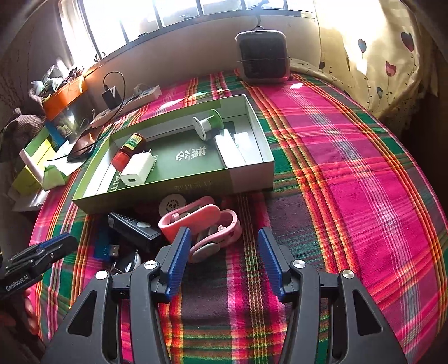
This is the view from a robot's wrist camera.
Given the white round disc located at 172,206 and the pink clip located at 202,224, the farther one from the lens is the white round disc.
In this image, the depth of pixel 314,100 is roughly 26 cm.
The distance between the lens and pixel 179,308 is 11 cm.
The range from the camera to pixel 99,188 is 21 cm.
